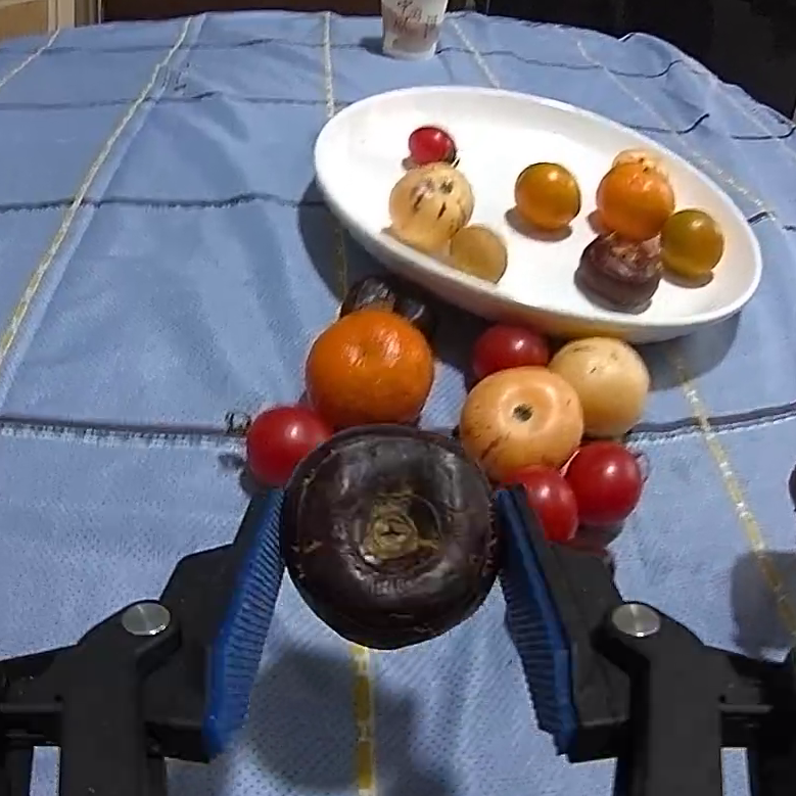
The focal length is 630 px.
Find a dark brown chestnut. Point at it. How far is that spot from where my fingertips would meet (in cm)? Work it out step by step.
Where the fingertips would meet: at (386, 511), depth ≈ 13.1 cm
Dark brown chestnut: at (388, 510), depth ≈ 10.8 cm
Ahead = object depth - fingertip depth = 10.8 - 13.1 = -2.3 cm
Right of the fingertips ≈ 0.0 cm
Down from the fingertips ≈ -0.6 cm
Distance = √(ahead² + right² + down²) = √((-2.3)² + 0.0² + (-0.6)²) = 2.4 cm
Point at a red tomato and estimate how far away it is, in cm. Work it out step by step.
Pixel: (281, 436)
Opposite edges: (251, 470), (309, 408)
Apparent size = √((309 - 251)² + (470 - 408)²) = 85 px
Physical size ≈ 2.8 cm
Depth = focal length · physical size / apparent size = 630 · 2.8 / 85 = 20.8 cm
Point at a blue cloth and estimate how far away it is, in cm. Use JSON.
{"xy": [8, 464], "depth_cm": 20.2}
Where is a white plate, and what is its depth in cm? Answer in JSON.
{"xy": [502, 132], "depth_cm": 41.5}
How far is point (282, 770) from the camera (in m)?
0.14
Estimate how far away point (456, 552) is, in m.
0.10
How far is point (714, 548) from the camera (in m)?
0.21
